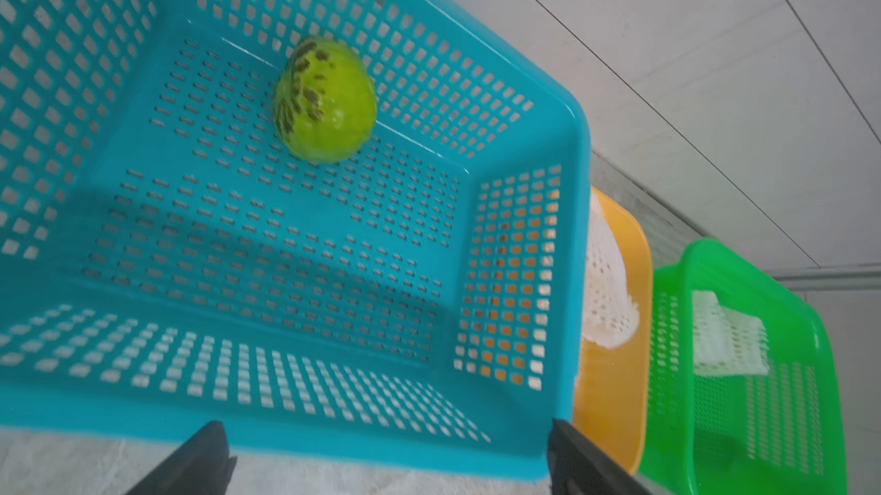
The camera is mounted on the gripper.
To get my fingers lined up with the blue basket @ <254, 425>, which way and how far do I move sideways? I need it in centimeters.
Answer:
It comes to 5.5 centimeters to the left.
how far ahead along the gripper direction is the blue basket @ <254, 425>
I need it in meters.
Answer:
Approx. 0.031 meters.
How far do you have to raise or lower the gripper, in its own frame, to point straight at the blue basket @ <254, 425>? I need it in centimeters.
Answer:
Shift 3.9 centimeters down.
